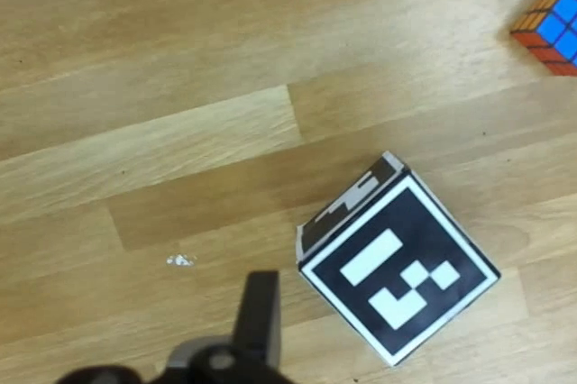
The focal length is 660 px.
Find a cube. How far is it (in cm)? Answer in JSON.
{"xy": [401, 269], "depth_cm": 23.6}
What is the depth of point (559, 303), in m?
0.32
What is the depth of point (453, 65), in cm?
28.8
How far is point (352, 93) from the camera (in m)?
0.29
